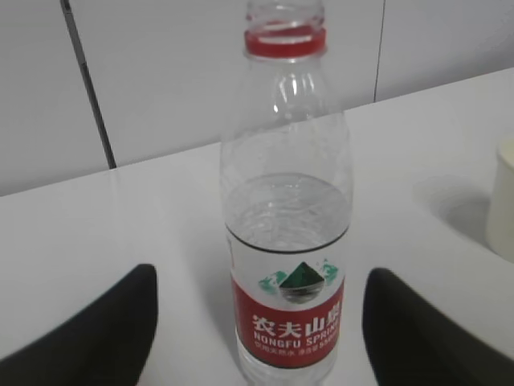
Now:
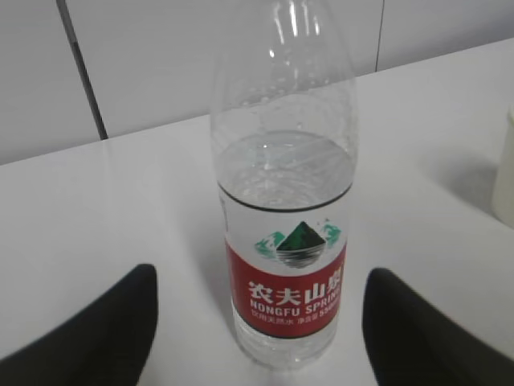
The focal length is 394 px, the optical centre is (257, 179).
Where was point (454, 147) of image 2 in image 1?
[450, 178]
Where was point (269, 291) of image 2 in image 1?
[272, 324]
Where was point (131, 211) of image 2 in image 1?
[138, 239]
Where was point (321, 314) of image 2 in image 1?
[321, 345]
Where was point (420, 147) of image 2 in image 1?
[417, 178]
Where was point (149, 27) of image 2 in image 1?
[159, 62]
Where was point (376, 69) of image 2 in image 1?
[374, 98]
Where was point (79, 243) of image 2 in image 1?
[88, 270]
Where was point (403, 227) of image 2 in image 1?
[400, 258]
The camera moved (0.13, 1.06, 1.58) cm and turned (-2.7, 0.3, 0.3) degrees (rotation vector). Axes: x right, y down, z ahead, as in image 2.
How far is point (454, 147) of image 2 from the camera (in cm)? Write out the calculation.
In image 1: (450, 178)
Lens distortion: small
Without the rotation = (450, 178) rotated by (2.7, -0.3, -0.3) degrees = (448, 158)
Disparity in y = 158 − 147 = 11 px
Pixels from centre = 158 − 179 = -21 px
Depth = (focal length × move down − pixels from centre × move ahead) / disparity = (394 × 1.06 − (-21) × 1.58) / 11 = (417.64 − (-33.18)) / 11 = 450.82 / 11 = 41.0 cm
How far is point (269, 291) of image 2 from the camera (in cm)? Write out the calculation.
In image 1: (272, 324)
Lens distortion: small
Without the rotation = (272, 324) rotated by (2.7, -0.3, -0.3) degrees = (270, 303)
Disparity in y = 303 − 291 = 12 px
Pixels from centre = 303 − 179 = 124 px
Depth = (focal length × move down − pixels from centre × move ahead) / disparity = (394 × 1.06 − 124 × 1.58) / 12 = (417.64 − 195.92) / 12 = 221.72 / 12 = 18.5 cm
